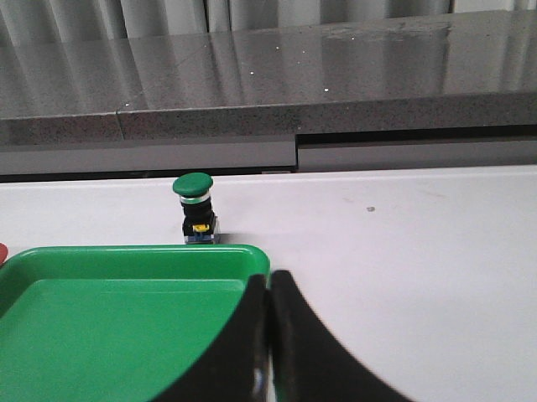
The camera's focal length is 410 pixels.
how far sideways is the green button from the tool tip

Left 0.073 metres.

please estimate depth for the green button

Approx. 0.388 metres.

